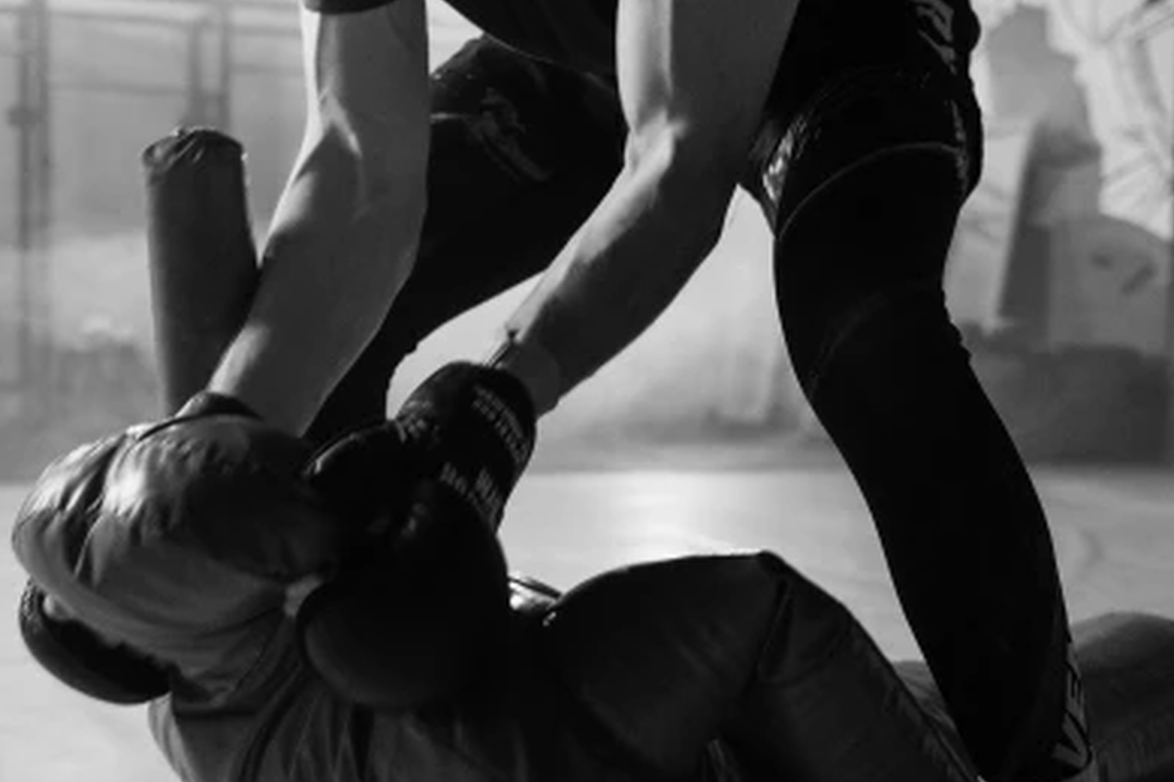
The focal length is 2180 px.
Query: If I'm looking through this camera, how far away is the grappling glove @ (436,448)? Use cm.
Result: 159 cm
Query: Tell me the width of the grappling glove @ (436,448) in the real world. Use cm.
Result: 11 cm
